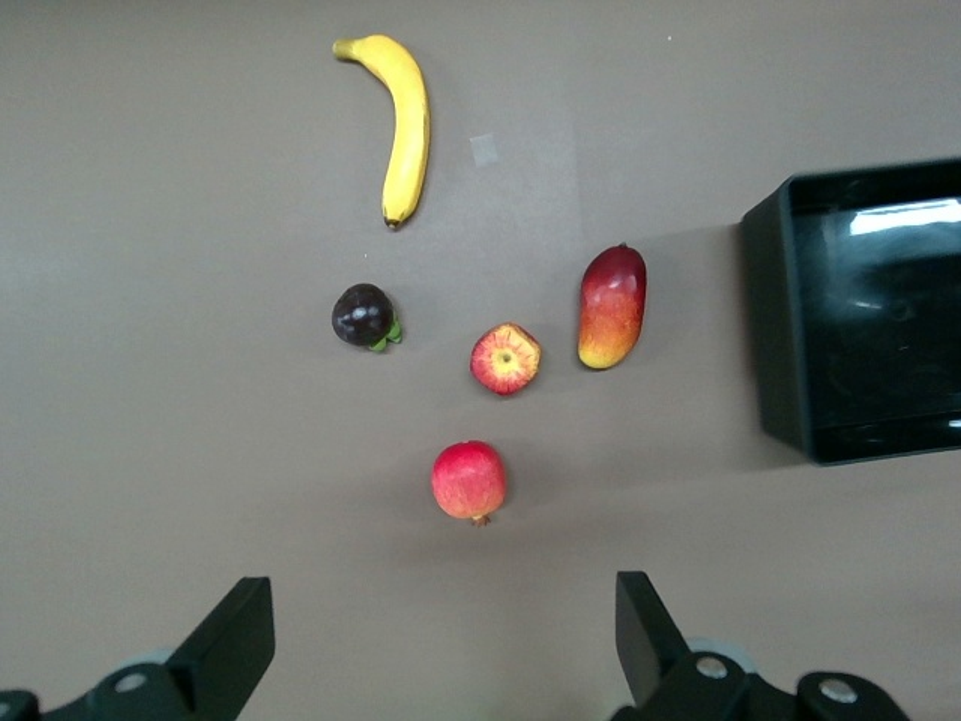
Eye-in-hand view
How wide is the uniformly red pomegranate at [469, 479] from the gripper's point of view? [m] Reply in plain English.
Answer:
Measured across, the uniformly red pomegranate at [469, 479] comes to 0.073m.
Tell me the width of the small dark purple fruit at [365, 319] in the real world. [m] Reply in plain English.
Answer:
Side to side, the width of the small dark purple fruit at [365, 319] is about 0.062m.
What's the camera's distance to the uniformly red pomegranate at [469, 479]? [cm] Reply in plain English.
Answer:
The estimated depth of the uniformly red pomegranate at [469, 479] from the camera is 56.6cm.
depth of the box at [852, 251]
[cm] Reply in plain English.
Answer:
The distance from the camera to the box at [852, 251] is 59.4cm.
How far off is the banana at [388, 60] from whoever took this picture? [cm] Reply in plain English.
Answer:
The camera is separated from the banana at [388, 60] by 56.2cm.
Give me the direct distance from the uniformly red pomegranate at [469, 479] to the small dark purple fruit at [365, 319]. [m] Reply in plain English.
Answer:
From the uniformly red pomegranate at [469, 479] to the small dark purple fruit at [365, 319] it is 0.185m.
